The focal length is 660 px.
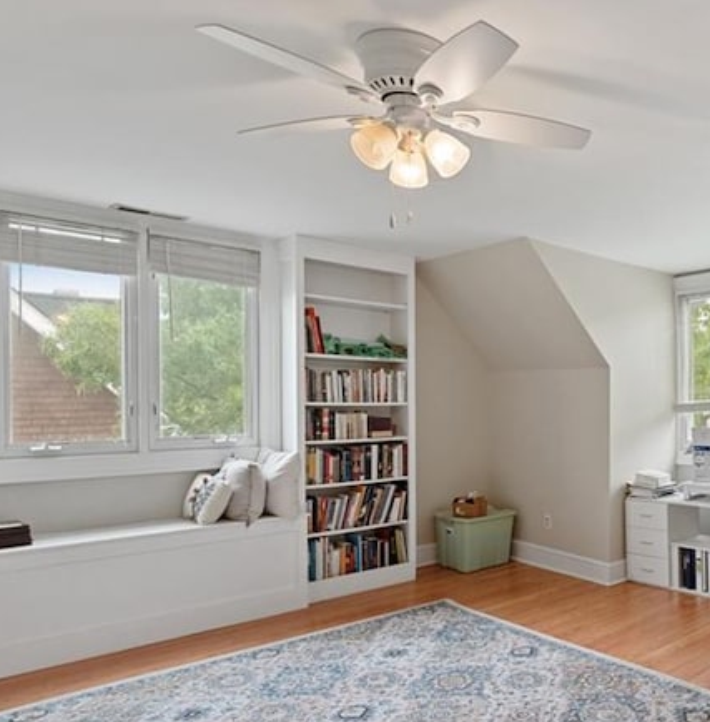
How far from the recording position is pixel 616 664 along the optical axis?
10.3ft

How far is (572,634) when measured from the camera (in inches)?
143

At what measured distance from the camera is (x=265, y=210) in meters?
3.79

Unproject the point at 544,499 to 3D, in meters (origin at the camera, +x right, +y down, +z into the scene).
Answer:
(1.53, 1.12, 5.22)

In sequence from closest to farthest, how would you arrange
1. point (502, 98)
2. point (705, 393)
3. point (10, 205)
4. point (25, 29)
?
point (25, 29)
point (502, 98)
point (10, 205)
point (705, 393)

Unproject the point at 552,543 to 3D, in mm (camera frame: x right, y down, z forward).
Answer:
(1570, 1448, 5114)

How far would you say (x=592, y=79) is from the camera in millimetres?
2212

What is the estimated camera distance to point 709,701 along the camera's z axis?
2.74 m

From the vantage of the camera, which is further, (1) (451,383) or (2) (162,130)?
(1) (451,383)

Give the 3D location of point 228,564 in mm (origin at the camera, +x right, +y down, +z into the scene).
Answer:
(-745, 1207, 3841)

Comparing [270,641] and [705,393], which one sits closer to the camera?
[270,641]

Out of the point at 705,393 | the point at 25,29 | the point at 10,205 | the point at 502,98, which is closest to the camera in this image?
the point at 25,29

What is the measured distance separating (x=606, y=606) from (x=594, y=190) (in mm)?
2603

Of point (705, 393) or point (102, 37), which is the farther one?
point (705, 393)

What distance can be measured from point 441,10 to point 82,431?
294 cm

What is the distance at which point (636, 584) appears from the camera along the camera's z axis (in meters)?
4.63

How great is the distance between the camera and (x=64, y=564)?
3308 mm

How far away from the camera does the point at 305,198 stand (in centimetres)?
355

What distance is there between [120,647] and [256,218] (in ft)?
8.24

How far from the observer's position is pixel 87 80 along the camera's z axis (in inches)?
89.4

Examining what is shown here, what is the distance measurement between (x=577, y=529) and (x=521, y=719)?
252 cm

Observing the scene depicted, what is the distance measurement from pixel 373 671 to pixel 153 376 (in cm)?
210

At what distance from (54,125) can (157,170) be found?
559mm
